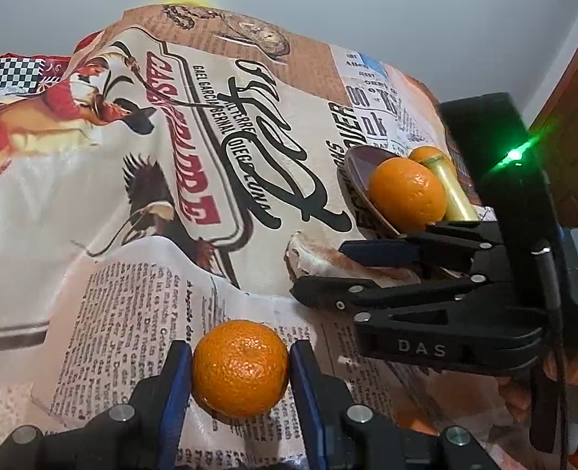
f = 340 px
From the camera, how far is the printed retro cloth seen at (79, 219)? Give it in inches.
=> The camera is separated from the printed retro cloth seen at (79, 219) by 6.5 inches.
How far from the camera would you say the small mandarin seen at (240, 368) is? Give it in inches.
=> The range from the camera to the small mandarin seen at (240, 368) is 4.1 inches.
